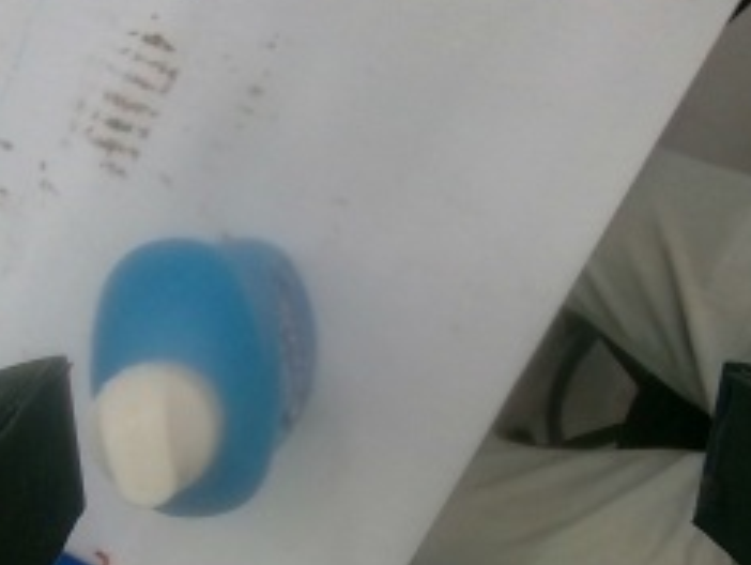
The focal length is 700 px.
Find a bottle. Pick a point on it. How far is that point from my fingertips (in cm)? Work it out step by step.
Where the fingertips would meet: pixel (377, 383), depth ≈ 11.4 cm
Bottle: pixel (200, 341), depth ≈ 19.1 cm
Forward = object depth - fingertip depth = 19.1 - 11.4 = 7.7 cm
Right of the fingertips ≈ -4.2 cm
Down from the fingertips ≈ -0.6 cm
Straight-line distance = sqrt(forward^2 + right^2 + down^2) = sqrt(7.7^2 + (-4.2)^2 + (-0.6)^2) = 8.8 cm
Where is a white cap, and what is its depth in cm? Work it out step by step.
Position in the image: (155, 412)
Opposite edges: (128, 368), (187, 485)
Span in the image = sqrt((187 - 128)^2 + (485 - 368)^2) = 131 px
True span ≈ 3.3 cm
Depth = focal length * true span / span in the image = 700 * 3.3 / 131 = 17.6 cm
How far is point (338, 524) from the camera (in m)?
0.369
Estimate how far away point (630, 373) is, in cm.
85.4
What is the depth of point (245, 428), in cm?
19.4
